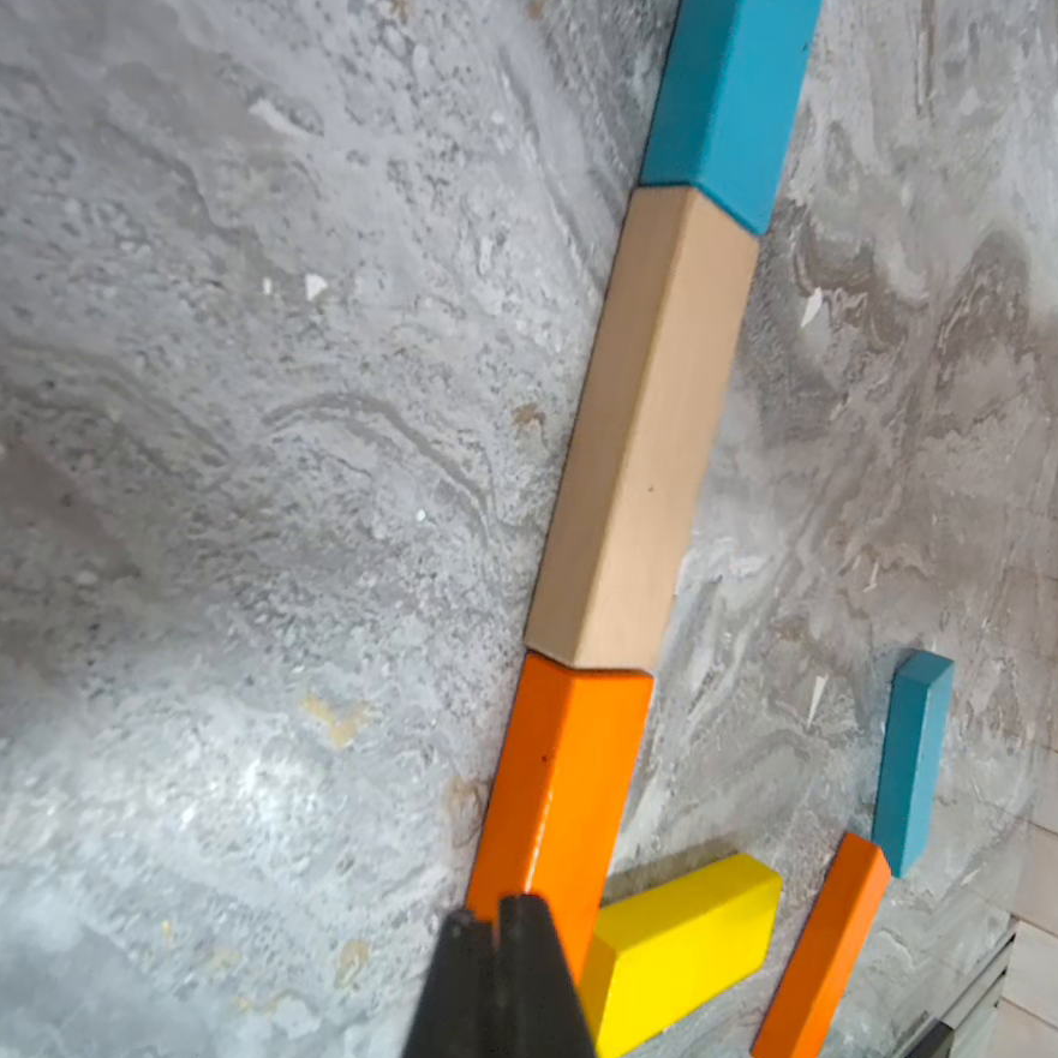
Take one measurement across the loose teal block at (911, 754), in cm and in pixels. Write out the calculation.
Physical size ≈ 9.2 cm
Opposite edges: (892, 872), (928, 652)
Apparent size = √((928 - 892)² + (872 - 652)²) = 223 px
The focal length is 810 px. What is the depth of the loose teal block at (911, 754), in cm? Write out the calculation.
Depth = focal length · physical size / apparent size = 810 · 9.2 / 223 = 33.4 cm
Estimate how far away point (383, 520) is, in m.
0.14
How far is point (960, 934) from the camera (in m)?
0.54
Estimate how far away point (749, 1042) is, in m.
0.30
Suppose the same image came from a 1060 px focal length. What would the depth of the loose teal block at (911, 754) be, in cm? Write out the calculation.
Depth = focal length · physical size / apparent size = 1060 · 9.2 / 223 = 43.7 cm
